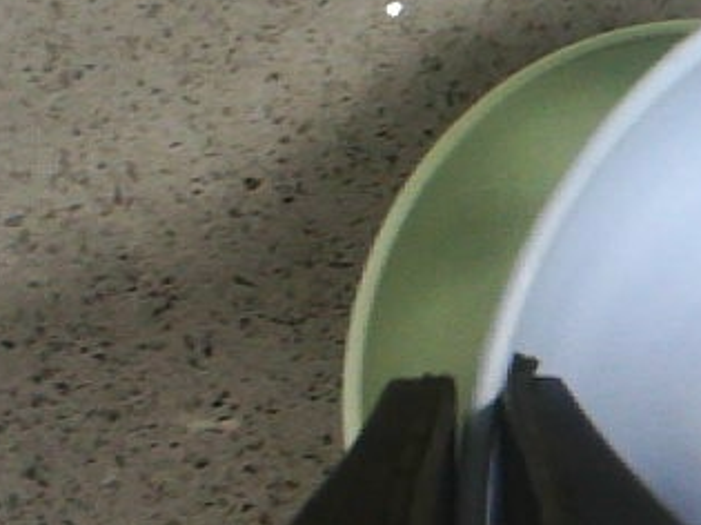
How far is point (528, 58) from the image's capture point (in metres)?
0.244

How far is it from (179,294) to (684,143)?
0.413 ft

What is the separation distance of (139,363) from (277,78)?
2.65 inches

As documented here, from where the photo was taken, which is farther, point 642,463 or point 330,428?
point 330,428

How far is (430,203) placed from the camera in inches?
7.55

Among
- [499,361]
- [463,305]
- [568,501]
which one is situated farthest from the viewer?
[463,305]

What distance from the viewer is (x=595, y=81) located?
0.198m

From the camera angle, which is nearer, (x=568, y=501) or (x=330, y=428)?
(x=568, y=501)

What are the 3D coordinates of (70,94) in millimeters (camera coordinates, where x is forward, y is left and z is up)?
(240, 59, 36)

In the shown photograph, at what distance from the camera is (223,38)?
243mm

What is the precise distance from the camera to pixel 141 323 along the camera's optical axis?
9.22 inches

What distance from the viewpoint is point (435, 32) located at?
24.4cm

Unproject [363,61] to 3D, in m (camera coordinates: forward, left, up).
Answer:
(0.243, -0.003, 0.045)

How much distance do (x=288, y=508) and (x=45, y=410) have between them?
0.053m

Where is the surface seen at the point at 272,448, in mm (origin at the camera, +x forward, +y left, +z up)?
(232, 16, -38)

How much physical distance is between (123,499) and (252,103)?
8.6 centimetres

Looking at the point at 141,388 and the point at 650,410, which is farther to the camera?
the point at 141,388

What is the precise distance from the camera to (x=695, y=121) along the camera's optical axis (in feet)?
0.453

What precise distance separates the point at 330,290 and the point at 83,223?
0.174 ft

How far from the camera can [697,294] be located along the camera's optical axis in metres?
0.157

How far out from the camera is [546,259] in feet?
0.412

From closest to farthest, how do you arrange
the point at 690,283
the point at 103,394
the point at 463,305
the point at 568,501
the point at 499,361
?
1. the point at 568,501
2. the point at 499,361
3. the point at 690,283
4. the point at 463,305
5. the point at 103,394

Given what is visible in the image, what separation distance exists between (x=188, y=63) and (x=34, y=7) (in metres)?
0.034
